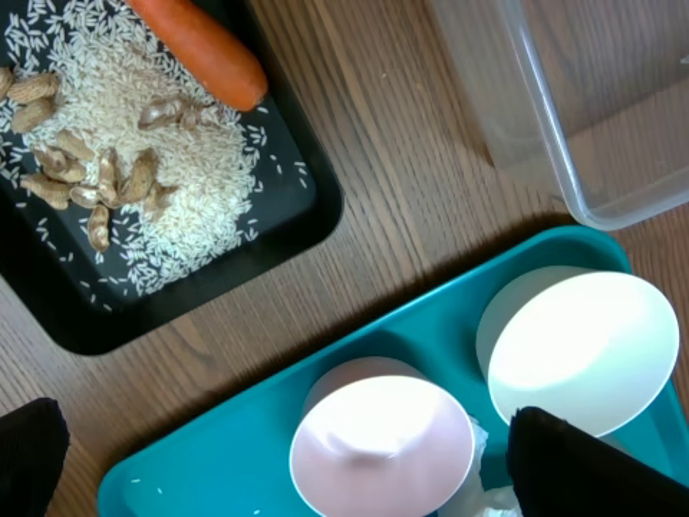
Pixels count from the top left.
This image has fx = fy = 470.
> How far off are the gripper fingertips from the pink bowl at pixel 383,443?
a) 15.1 cm b) 28.3 cm
b) 28.3 cm
